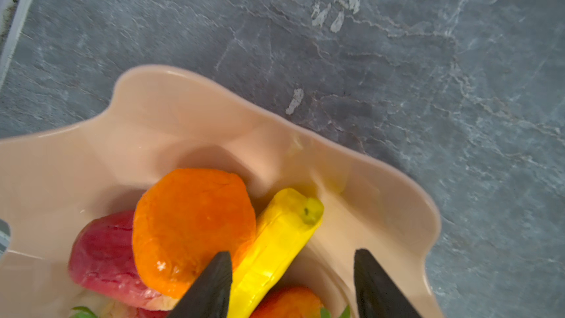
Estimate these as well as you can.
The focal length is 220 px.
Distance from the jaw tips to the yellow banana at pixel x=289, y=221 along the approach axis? 1.0 in
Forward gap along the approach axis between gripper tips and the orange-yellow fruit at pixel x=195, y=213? 0.8 in
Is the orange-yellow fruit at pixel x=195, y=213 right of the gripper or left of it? left
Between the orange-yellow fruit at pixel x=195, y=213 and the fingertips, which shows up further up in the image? the orange-yellow fruit at pixel x=195, y=213
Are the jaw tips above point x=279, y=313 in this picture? yes
